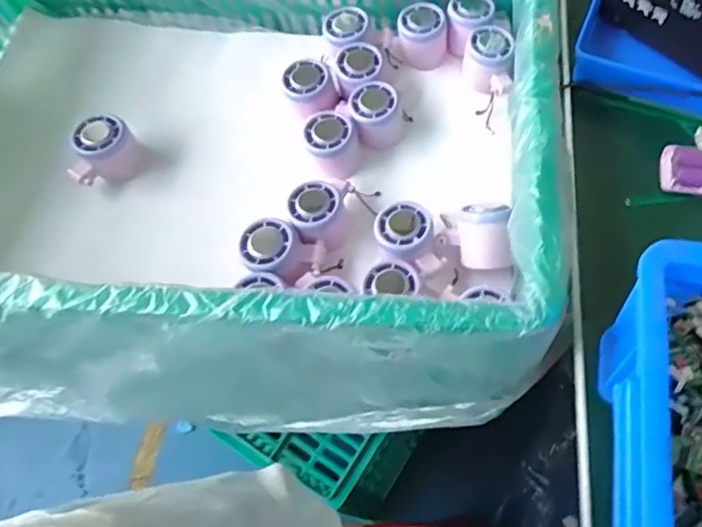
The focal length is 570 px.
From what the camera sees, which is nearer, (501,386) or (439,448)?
(501,386)

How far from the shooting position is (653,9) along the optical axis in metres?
0.46

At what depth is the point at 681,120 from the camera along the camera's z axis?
0.47 metres

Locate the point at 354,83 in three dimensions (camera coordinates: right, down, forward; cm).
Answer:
(0.8, -19.6, 61.6)

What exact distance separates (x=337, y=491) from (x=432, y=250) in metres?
0.35

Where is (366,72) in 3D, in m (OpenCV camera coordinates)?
(0.021, -0.209, 0.616)

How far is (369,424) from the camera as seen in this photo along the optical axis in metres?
0.58

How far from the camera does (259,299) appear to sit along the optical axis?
39.4 centimetres

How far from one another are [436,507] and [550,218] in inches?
31.83

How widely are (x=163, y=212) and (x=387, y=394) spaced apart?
354 mm

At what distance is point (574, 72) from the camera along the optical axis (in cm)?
49.2

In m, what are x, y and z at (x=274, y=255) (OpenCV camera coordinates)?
(-0.065, -0.009, 0.544)

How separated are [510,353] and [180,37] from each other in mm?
600

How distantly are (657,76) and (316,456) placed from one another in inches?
22.95

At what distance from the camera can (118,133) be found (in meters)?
0.64

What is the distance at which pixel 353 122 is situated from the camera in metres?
0.60

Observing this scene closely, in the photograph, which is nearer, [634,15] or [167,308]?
[167,308]

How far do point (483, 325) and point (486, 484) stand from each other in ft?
2.52

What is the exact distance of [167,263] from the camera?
0.76 meters

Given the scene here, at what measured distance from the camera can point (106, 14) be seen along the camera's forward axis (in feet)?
2.52

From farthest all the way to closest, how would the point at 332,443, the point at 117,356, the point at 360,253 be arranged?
1. the point at 332,443
2. the point at 360,253
3. the point at 117,356

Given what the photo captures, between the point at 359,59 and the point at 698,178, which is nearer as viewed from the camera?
the point at 698,178

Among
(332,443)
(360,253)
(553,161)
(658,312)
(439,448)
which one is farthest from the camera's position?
(439,448)
